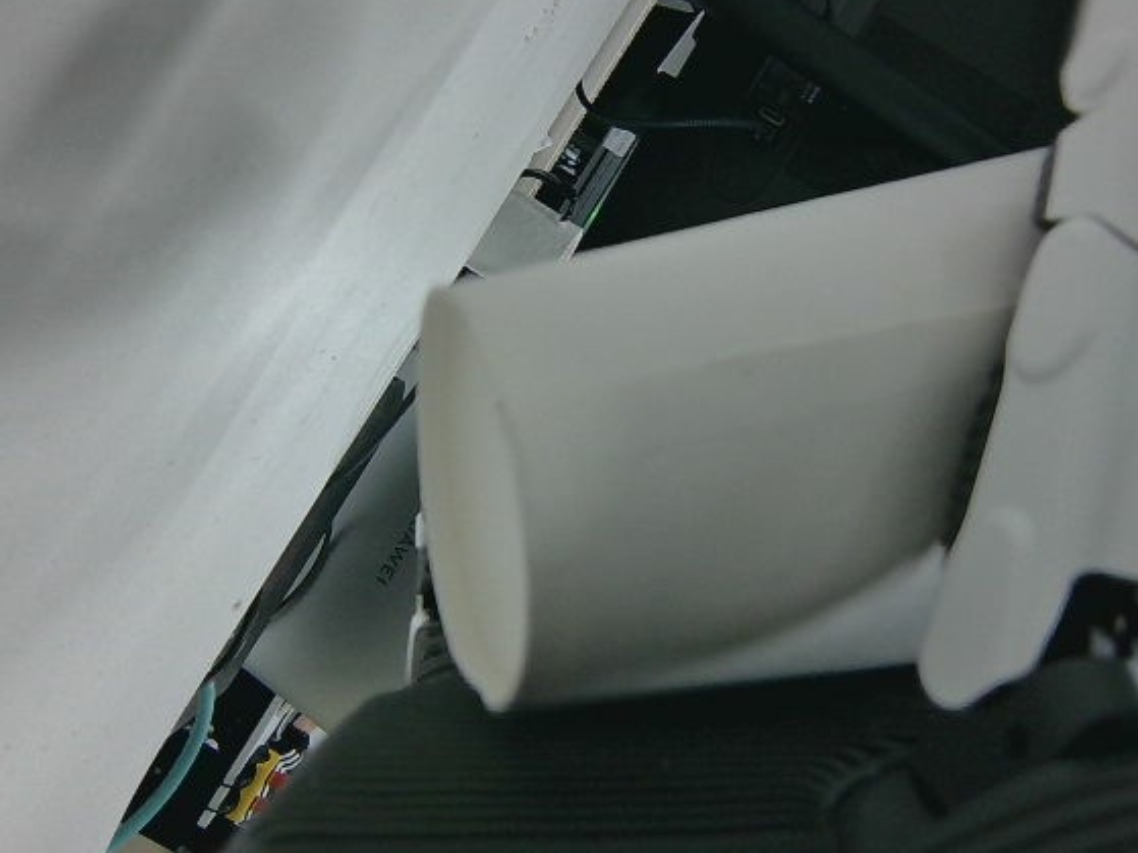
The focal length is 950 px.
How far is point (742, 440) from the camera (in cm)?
10.5
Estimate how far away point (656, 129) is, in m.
0.655
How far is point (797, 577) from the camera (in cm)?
11.0
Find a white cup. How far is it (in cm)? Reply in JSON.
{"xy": [713, 426], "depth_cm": 10.5}
